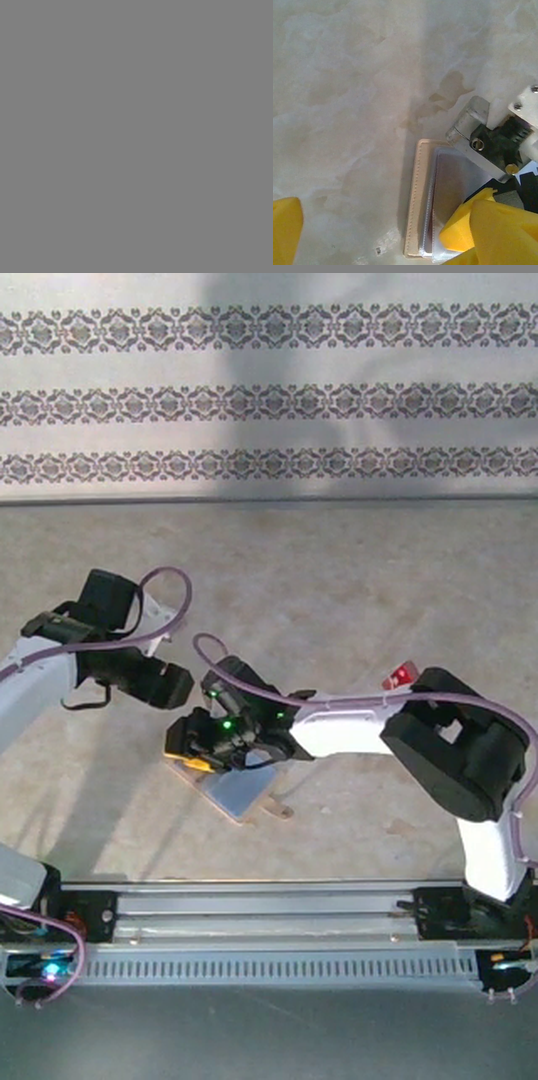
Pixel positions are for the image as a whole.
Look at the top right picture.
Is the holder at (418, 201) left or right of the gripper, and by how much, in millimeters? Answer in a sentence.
To be in line with the holder at (418, 201), the fingertips should slide 29 mm right.
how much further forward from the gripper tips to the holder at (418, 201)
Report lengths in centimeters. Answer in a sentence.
Depth-wise, along the approach, the holder at (418, 201) lies in front of the fingers by 8.4 cm.
